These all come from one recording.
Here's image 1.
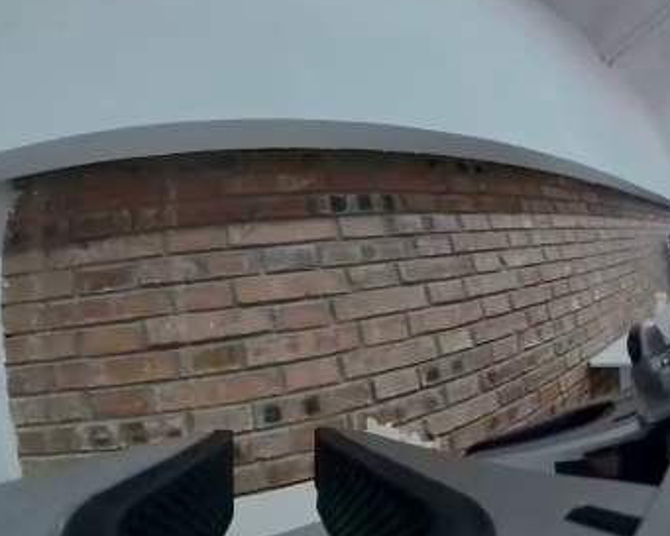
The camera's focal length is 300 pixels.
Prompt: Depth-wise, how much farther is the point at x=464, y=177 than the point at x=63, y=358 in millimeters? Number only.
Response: 486

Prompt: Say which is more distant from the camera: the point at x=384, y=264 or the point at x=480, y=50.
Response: point at x=480, y=50

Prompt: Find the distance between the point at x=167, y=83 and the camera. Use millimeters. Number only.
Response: 429

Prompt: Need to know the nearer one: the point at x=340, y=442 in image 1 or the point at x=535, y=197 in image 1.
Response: point at x=340, y=442 in image 1

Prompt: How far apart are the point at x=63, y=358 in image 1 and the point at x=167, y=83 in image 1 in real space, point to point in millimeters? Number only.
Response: 542

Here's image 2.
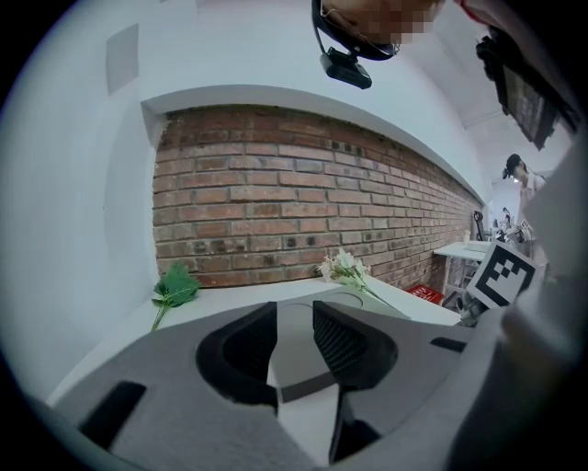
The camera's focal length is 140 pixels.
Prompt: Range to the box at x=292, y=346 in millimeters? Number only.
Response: 163

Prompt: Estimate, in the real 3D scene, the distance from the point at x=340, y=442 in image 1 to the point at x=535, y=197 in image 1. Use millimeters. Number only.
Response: 1210

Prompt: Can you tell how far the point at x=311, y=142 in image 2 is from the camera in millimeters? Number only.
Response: 514

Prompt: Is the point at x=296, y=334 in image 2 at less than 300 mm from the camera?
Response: Yes.

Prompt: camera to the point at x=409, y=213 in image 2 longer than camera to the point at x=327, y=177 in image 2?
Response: Yes.

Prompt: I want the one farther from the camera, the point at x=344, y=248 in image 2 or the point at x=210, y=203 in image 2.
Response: point at x=344, y=248 in image 2

